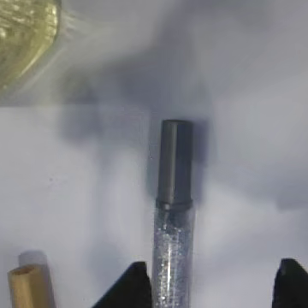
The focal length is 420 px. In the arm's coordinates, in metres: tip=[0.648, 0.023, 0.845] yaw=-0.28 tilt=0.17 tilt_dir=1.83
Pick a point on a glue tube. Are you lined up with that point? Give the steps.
Glue tube: pixel (171, 278)
Where the gripper would land: (218, 216)
Offset right in the picture ~ -0.018 m
Offset up in the picture ~ -0.022 m
Picture right, in the arm's axes = (cos(yaw), sin(yaw)) = (cos(-0.28), sin(-0.28)) = (0.961, -0.276)
Picture up, in the arm's axes = (-sin(yaw), cos(yaw)) = (0.276, 0.961)
Move = offset right * picture right + offset up * picture up = -0.018 * (0.961, -0.276) + (-0.022) * (0.276, 0.961) = (-0.023, -0.016) m
New position = tip + move = (0.648, 0.023) + (-0.023, -0.016) = (0.625, 0.007) m
Distance to move = sqrt((-0.023)**2 + (-0.016)**2) = 0.028 m
Lined up (within 0.02 m)? 0.028 >= 0.02, so no
